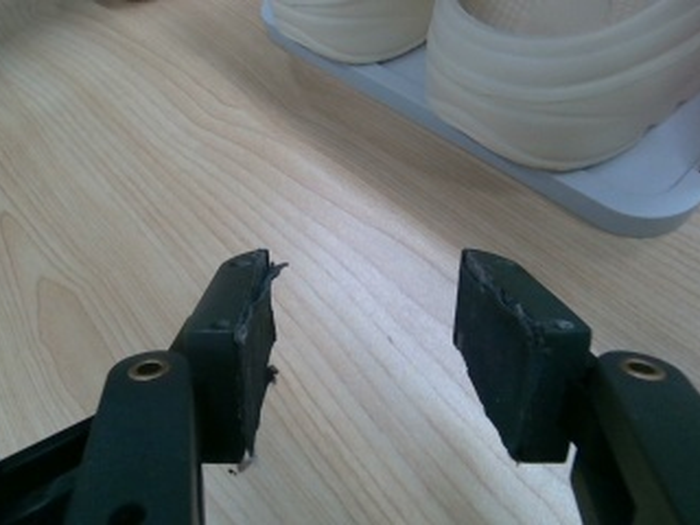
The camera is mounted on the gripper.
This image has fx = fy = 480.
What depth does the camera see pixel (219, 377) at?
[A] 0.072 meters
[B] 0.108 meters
A
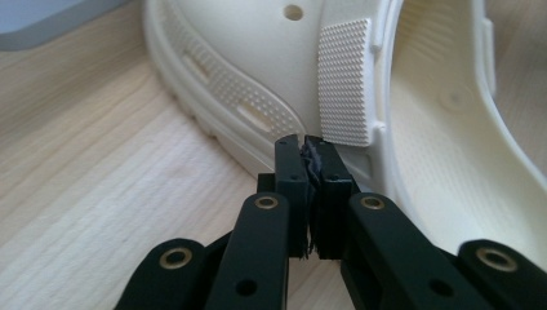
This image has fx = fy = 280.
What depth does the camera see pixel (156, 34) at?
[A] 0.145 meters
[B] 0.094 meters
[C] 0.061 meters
A
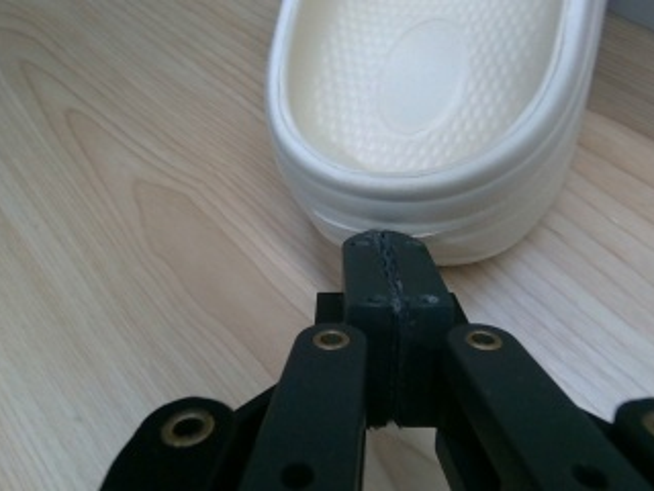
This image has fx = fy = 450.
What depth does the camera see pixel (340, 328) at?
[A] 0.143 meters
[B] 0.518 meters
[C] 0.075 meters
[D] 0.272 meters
C
